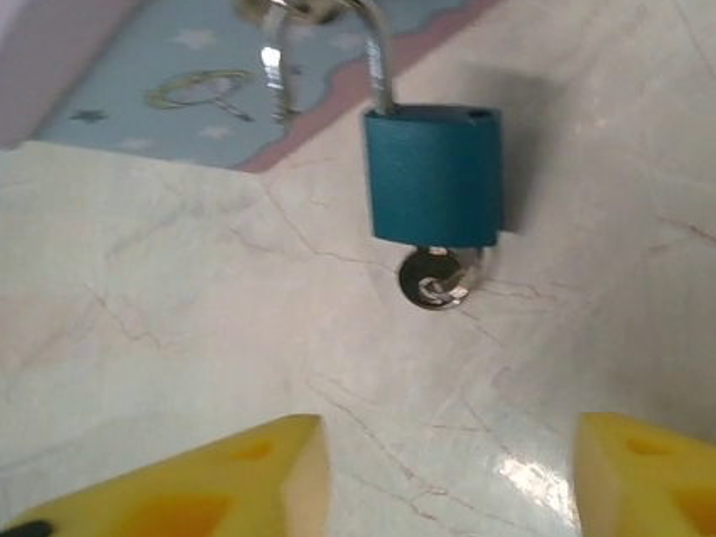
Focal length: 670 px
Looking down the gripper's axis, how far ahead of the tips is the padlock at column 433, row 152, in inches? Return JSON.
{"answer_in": 1.3}
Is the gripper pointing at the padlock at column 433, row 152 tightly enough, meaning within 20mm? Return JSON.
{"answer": false}
